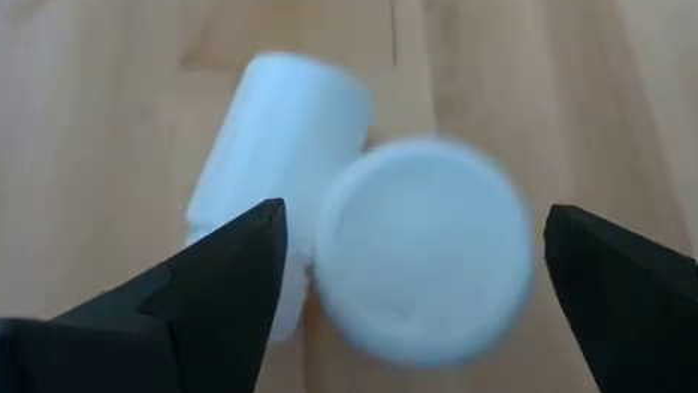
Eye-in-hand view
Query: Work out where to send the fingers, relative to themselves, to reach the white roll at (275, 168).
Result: For the tool tip to get to the white roll at (275, 168), move it 3.4 cm to the left, 0.7 cm up and 1.3 cm forward.
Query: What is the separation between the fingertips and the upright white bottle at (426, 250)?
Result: The straight-line distance between the gripper tips and the upright white bottle at (426, 250) is 2.7 cm.
